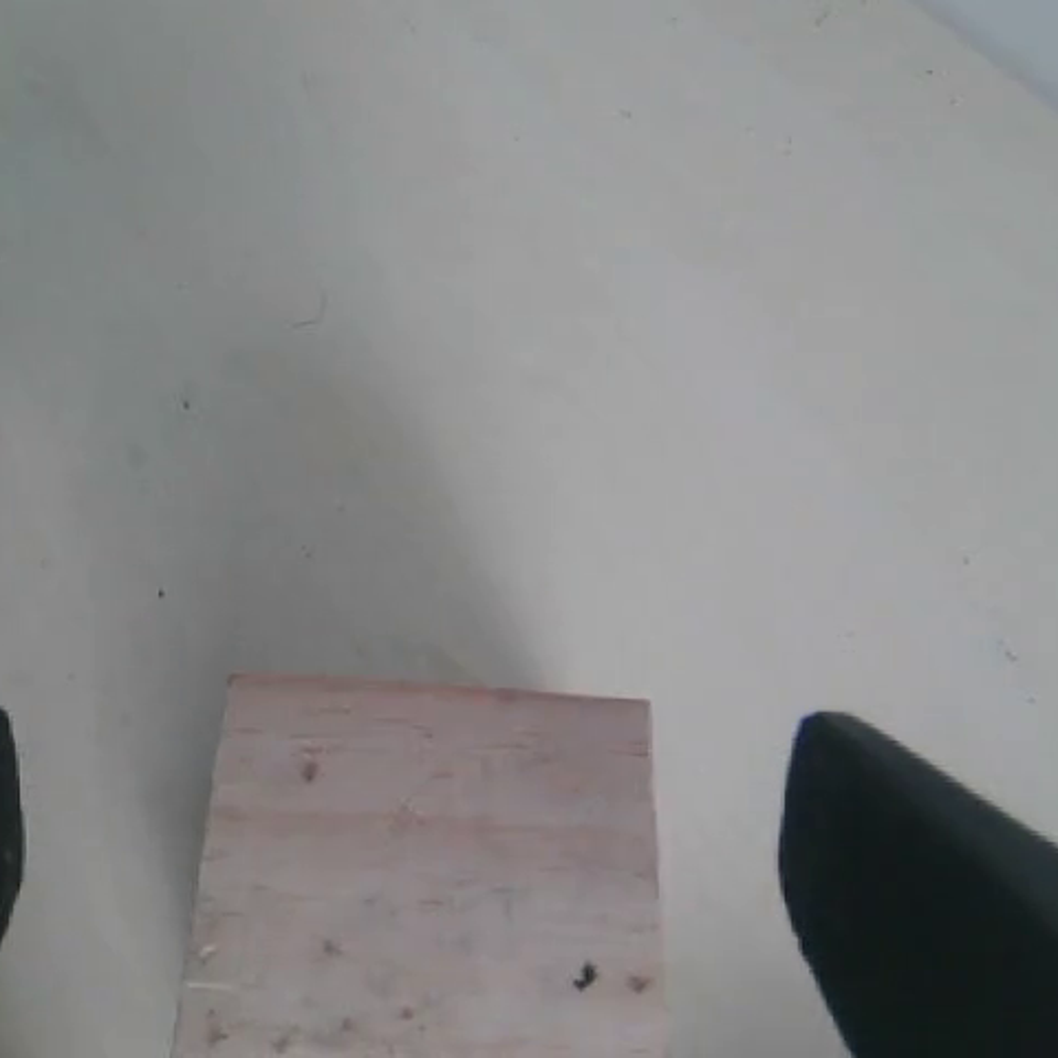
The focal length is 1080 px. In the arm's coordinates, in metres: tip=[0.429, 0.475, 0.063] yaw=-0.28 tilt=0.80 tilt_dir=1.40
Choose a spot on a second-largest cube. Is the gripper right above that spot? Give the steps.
Second-largest cube: at (426, 862)
Spot straight below the gripper: (413, 810)
Gap right in the picture ≈ 0.002 m
Gap up in the picture ≈ -0.007 m
Picture right, in the arm's axes = (cos(yaw), sin(yaw)) = (cos(-0.28), sin(-0.28)) = (0.961, -0.276)
Picture up, in the arm's axes = (-sin(yaw), cos(yaw)) = (0.276, 0.961)
Move = gap right × picture right + gap up × picture up = 0.002 × (0.961, -0.276) + (-0.007) × (0.276, 0.961) = (0.000, -0.007) m
Target = tip + move = (0.429, 0.475) + (0.000, -0.007) = (0.429, 0.468) m
Length of the move = √(0.000² + (-0.007)²) = 0.007 m
Lined up (within 0.02 m)? 0.007 < 0.02, so yes
